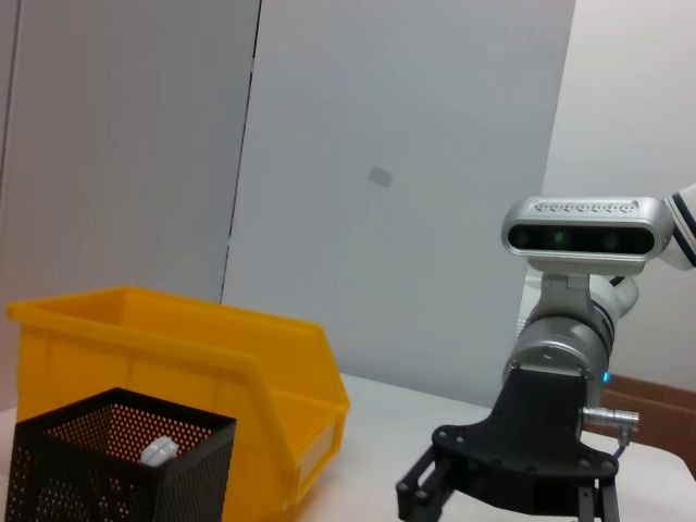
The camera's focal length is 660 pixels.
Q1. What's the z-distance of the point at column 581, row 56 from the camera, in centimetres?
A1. 261.1 centimetres

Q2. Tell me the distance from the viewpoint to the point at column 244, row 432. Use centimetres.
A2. 42.0 centimetres

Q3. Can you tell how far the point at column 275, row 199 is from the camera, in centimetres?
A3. 91.0 centimetres

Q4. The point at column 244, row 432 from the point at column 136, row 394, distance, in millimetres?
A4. 94 millimetres

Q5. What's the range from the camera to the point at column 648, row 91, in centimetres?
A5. 257.1 centimetres

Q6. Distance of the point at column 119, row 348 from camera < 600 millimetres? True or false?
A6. True

